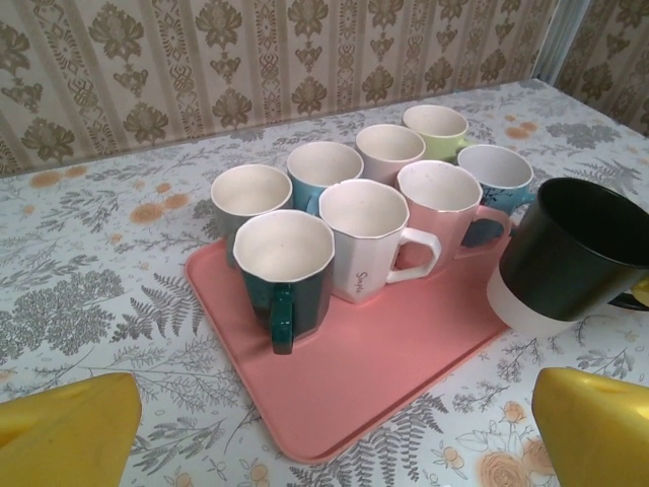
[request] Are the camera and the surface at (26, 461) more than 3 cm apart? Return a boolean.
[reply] True
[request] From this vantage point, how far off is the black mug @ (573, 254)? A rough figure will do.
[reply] 26 cm.
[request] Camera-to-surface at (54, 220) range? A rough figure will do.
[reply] 50 cm.
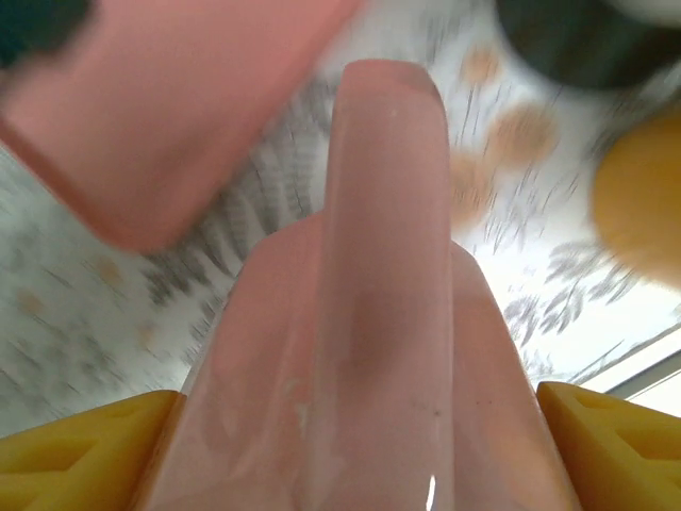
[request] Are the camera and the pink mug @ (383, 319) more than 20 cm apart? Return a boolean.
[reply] False
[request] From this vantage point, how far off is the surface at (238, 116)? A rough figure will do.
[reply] 21 cm.
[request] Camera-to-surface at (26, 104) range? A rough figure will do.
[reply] 22 cm.
